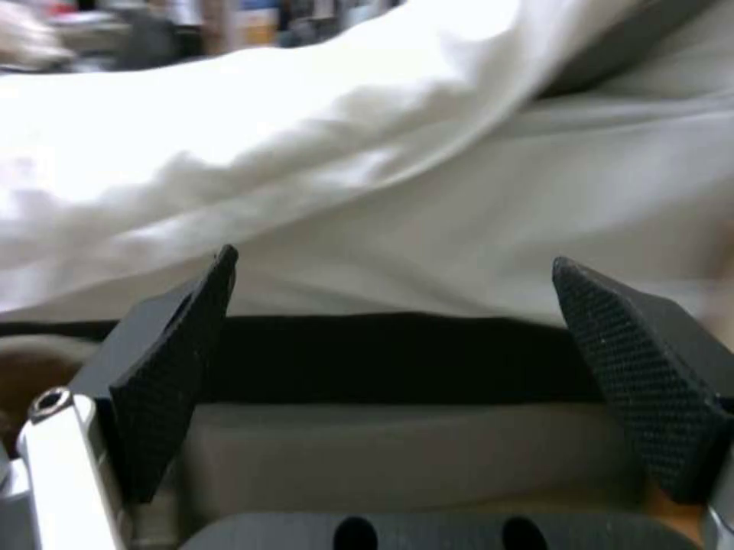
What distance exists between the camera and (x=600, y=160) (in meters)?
0.422

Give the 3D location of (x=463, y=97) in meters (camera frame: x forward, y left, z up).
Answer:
(0.382, -0.099, 0.138)

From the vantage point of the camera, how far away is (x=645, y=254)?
0.440 m

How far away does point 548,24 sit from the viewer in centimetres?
42.2

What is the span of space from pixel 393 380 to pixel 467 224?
0.194m

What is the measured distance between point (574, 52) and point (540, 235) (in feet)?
0.542

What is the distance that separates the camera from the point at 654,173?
16.53 inches

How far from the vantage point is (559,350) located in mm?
495

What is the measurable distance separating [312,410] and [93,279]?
0.943 ft

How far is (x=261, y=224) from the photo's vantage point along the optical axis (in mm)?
365

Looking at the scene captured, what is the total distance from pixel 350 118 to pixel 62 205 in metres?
0.273

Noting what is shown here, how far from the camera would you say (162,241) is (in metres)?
0.352

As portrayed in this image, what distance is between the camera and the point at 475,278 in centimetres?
44.9

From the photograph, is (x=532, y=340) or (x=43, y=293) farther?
(x=532, y=340)

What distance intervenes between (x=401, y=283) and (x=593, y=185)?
23.7 centimetres

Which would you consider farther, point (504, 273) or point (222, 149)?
point (504, 273)

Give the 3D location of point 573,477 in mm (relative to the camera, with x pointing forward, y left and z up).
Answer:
(590, -329, -246)

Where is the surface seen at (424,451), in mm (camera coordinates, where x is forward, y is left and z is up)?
(562, -85, -203)

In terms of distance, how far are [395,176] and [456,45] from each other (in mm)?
131

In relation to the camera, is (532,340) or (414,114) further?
(532,340)

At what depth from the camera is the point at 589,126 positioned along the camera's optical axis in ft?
1.390
